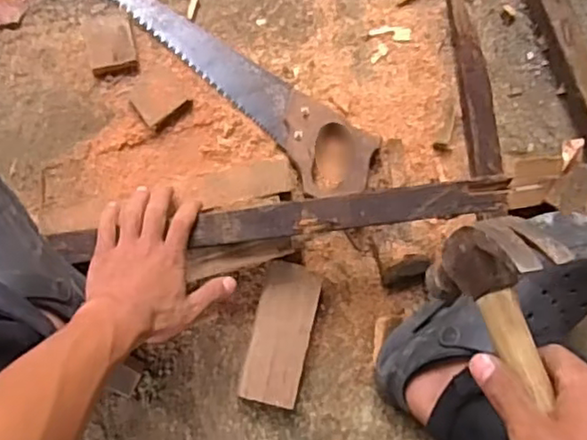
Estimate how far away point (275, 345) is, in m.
0.678
